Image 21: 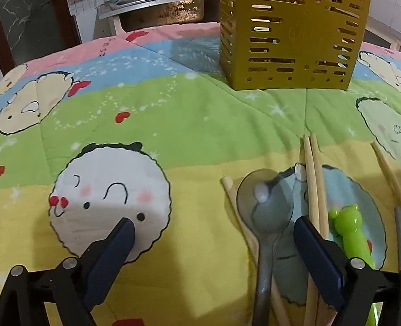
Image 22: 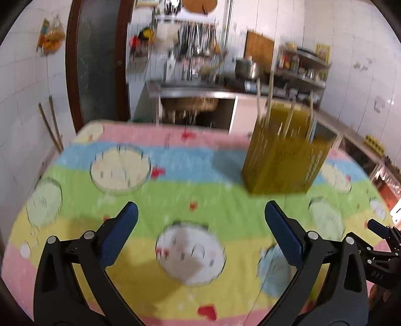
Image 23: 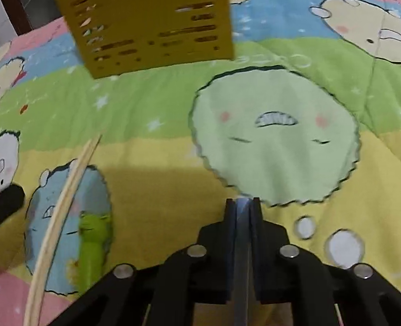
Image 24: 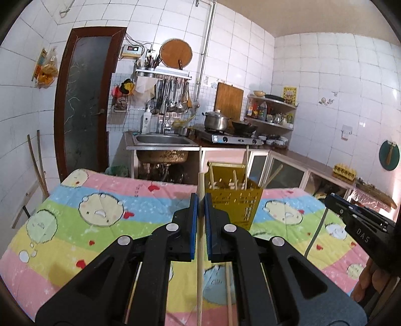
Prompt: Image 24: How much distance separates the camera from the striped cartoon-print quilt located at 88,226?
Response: It's about 10.7 in away.

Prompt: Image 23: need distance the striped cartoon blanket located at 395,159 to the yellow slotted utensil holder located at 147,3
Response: Straight line: 8.4 in.

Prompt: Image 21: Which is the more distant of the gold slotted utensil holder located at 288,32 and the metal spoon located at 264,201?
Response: The gold slotted utensil holder is deeper.

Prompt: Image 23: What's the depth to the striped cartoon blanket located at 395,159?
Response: 4.5 in from the camera.

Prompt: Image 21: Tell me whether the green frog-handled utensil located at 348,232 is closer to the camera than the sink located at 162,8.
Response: Yes

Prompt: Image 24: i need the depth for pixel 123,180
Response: The depth is 20.3 in.

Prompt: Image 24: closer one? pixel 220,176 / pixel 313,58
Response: Going with pixel 220,176.

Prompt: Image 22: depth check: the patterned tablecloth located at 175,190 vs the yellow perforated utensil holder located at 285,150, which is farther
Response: That would be the patterned tablecloth.

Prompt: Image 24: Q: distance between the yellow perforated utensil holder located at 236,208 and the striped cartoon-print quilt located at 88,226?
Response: ~14.3 in

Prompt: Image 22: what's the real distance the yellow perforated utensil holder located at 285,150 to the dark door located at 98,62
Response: I get 61.1 in.

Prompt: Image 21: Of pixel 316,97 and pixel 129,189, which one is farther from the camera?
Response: Pixel 316,97 is deeper.

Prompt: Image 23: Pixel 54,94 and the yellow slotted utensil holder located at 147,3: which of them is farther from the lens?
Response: My answer is pixel 54,94.

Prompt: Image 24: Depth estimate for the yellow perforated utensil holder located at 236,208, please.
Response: I'd estimate 13.8 in.

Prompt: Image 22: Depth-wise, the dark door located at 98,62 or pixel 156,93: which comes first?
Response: The closer one is pixel 156,93.

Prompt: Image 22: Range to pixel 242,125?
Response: Roughly 50.9 in.

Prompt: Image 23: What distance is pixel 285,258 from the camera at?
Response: Estimated at 2.7 in.

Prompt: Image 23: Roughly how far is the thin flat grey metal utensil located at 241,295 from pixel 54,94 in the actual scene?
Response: Approximately 10.3 in.

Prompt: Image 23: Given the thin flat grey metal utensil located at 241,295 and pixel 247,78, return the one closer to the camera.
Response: The thin flat grey metal utensil located at 241,295, by the look of it.

